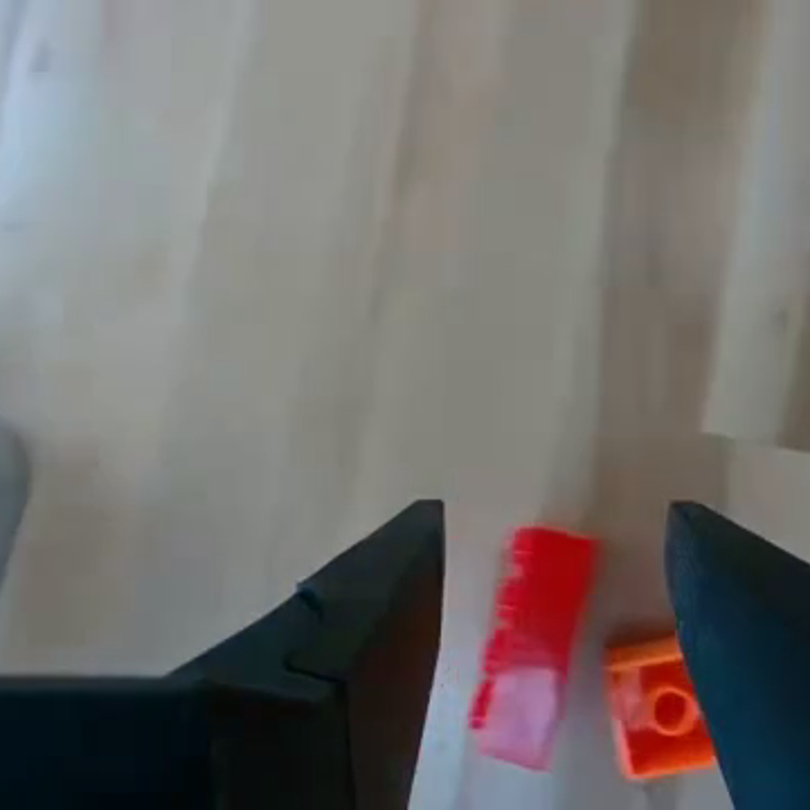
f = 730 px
For a person facing the camera, which one is on their left, the orange block at [662, 734] or the red block at [518, 709]?

the orange block

If this photo were flipped top-to-bottom, on which side of centre would the orange block at [662, 734] be: left or right?

right

